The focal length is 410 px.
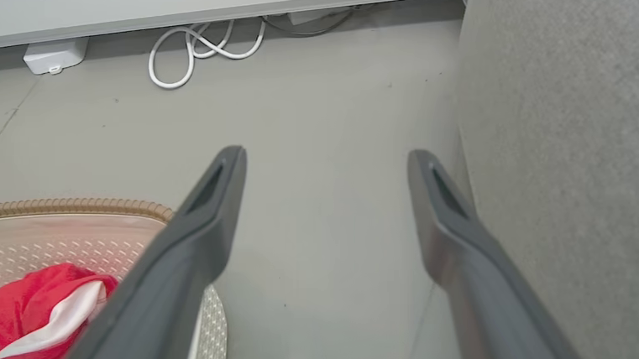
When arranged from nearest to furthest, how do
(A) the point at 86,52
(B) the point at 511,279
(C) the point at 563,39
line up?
(B) the point at 511,279 < (C) the point at 563,39 < (A) the point at 86,52

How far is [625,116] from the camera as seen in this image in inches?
5.44

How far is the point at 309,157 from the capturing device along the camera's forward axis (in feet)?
1.72

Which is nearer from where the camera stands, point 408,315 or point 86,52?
point 408,315

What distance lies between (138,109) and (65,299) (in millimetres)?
352

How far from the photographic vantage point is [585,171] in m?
0.16

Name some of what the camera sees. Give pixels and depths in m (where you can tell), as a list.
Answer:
- seat [636,134]: 0.134 m
- coiled white cable [200,49]
- clothing [23,319]: 0.342 m

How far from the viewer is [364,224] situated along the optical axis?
0.46m

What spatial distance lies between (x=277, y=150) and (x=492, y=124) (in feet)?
1.06

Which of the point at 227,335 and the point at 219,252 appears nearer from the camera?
the point at 219,252

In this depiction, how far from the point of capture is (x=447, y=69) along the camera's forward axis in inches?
22.91

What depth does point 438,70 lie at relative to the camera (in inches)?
23.03

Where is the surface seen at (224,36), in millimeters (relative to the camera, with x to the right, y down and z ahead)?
(-163, -245, 684)

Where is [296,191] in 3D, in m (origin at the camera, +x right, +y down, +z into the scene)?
(-0.027, 0.014, 0.499)

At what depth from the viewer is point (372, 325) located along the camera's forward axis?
1.323 ft

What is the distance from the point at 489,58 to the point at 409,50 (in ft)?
1.22

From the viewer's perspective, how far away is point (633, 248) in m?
0.13

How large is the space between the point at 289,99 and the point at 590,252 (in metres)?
0.48
